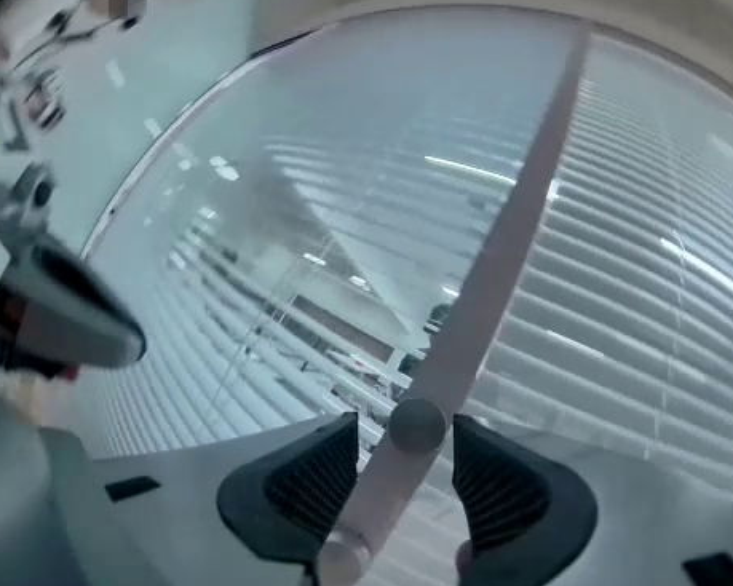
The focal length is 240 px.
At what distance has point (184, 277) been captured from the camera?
314 millimetres

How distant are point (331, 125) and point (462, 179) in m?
0.24

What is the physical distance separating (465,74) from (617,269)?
14.74 inches

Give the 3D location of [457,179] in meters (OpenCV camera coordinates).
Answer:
(0.085, -0.110, 0.209)

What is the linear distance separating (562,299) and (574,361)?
0.141 ft

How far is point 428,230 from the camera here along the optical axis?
0.653 ft

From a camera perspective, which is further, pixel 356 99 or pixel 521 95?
pixel 356 99

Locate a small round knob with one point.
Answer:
(417, 427)

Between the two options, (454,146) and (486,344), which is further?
(454,146)

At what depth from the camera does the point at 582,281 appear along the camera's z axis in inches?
5.13

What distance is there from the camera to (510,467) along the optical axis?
0.06 meters

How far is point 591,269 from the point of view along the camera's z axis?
13.0 cm

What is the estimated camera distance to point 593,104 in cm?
18.3

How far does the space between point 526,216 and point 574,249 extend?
0.150 ft

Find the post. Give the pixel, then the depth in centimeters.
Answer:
(502, 256), 14.5 centimeters

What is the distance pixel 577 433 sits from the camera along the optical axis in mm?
101

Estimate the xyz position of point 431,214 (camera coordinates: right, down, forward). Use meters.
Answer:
(0.057, -0.070, 0.204)

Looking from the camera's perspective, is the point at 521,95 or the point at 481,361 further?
the point at 521,95

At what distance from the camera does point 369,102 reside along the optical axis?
322 mm
